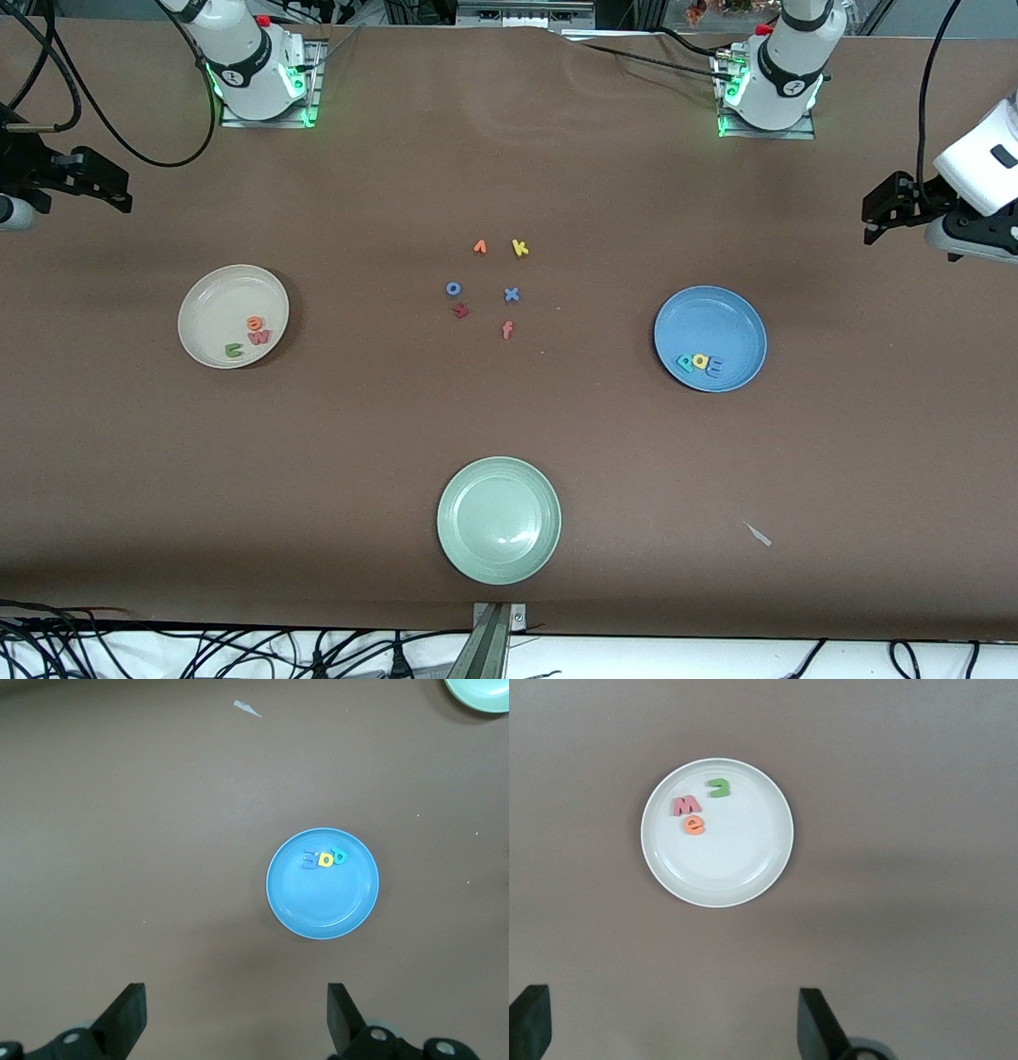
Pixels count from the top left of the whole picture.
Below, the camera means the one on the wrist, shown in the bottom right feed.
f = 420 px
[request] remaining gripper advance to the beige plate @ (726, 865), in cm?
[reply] 41.5 cm along the approach axis.
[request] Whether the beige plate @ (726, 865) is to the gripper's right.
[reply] Yes.
